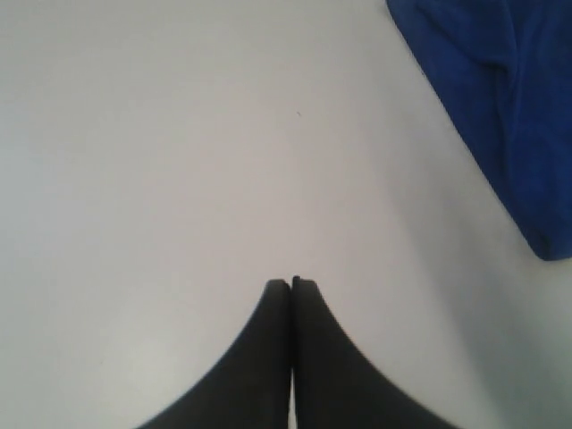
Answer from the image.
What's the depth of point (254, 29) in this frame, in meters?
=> Close to 0.490 m.
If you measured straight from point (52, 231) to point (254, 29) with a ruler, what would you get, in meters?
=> Just about 0.294 m.
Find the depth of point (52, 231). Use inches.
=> Roughly 15.9 in.
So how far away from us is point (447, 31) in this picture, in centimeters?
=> That's 44.5 cm.
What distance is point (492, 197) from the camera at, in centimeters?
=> It's 38.6 cm away.
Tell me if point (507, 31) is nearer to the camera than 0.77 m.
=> Yes.
